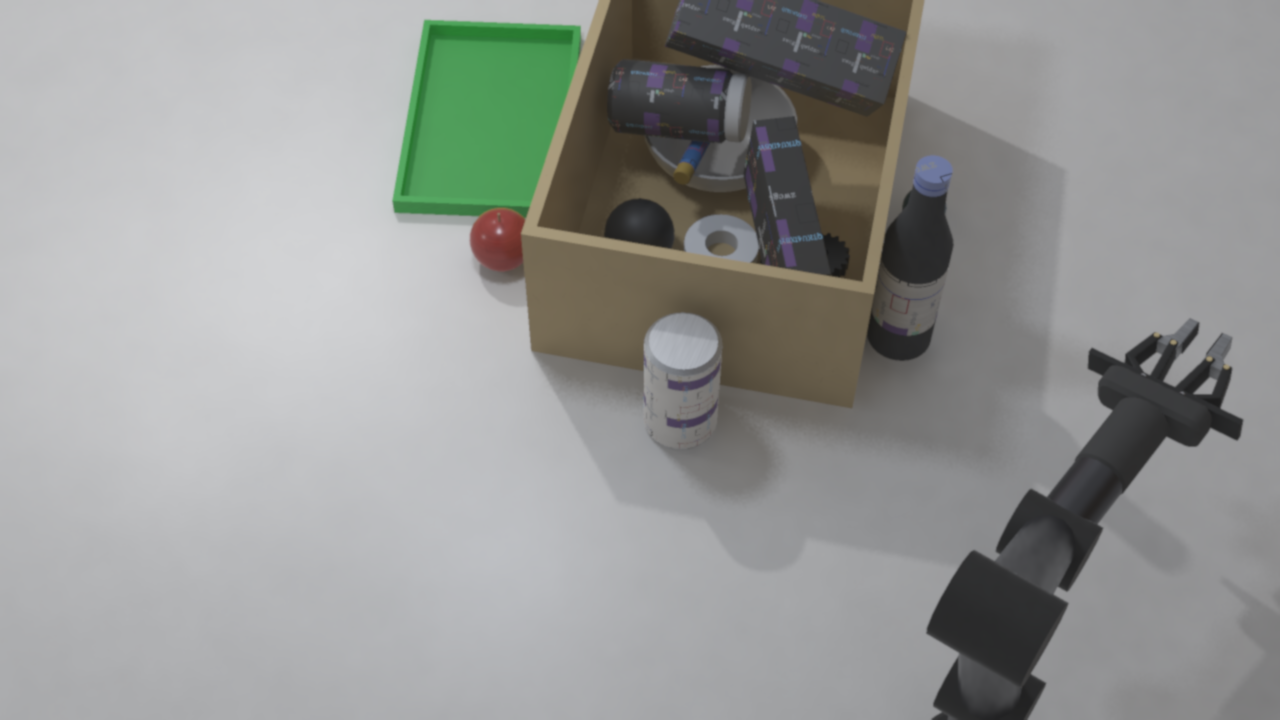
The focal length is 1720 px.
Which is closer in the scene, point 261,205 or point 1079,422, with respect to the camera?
point 1079,422

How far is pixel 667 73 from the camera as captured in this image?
1.617m

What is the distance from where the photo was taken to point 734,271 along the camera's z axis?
4.691ft

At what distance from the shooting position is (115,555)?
1.464 meters

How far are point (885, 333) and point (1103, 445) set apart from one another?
279mm

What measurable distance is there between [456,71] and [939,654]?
0.795m

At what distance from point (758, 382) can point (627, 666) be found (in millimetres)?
297

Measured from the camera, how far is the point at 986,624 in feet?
3.172

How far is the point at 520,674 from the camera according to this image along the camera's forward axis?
4.599ft

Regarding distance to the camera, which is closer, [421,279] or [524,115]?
[421,279]

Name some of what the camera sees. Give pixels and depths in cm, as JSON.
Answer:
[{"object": "can", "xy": [681, 380], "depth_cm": 143.6}, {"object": "box", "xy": [783, 198], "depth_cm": 152.0}]

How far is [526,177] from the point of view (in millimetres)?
1708

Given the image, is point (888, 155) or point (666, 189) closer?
point (888, 155)

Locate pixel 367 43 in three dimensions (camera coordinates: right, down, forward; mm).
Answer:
(-289, -336, 1821)

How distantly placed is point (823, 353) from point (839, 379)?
0.127 ft

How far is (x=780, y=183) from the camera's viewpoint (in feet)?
5.008

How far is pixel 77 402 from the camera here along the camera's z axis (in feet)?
5.101

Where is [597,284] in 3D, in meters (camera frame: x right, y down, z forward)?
(-0.037, -0.065, 1.485)
